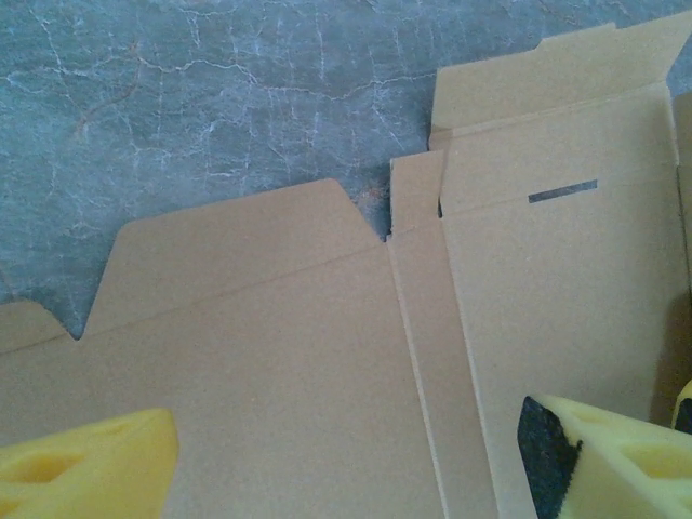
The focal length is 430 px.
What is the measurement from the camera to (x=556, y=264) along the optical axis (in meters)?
0.242

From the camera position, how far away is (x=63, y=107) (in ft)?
0.489

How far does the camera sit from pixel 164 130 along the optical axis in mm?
166

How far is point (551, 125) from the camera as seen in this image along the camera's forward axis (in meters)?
0.231

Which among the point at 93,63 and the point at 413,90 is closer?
the point at 93,63

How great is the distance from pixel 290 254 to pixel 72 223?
8.5cm

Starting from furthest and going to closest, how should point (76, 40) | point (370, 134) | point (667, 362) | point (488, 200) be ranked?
1. point (667, 362)
2. point (488, 200)
3. point (370, 134)
4. point (76, 40)

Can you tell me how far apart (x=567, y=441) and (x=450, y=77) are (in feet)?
0.590

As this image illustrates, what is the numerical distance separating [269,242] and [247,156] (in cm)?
3.8

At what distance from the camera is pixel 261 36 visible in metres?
0.183

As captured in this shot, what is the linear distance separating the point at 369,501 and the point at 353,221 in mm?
142

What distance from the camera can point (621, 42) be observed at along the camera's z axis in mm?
205

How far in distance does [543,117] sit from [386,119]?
8.8 cm

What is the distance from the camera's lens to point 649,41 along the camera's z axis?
0.682 feet

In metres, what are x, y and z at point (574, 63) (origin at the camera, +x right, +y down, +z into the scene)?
(0.116, -0.098, 0.209)

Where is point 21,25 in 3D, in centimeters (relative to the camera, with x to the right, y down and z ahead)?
(-10.8, -8.0, 14.3)

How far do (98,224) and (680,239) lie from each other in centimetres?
30.3

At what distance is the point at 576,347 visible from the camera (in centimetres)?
24.8

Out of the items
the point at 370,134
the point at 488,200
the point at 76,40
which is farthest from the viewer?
the point at 488,200

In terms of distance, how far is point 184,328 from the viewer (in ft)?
0.561

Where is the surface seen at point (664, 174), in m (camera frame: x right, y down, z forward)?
(0.185, -0.049, 0.240)

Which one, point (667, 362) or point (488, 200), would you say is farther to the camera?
point (667, 362)

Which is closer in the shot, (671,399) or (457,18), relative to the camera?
(457,18)
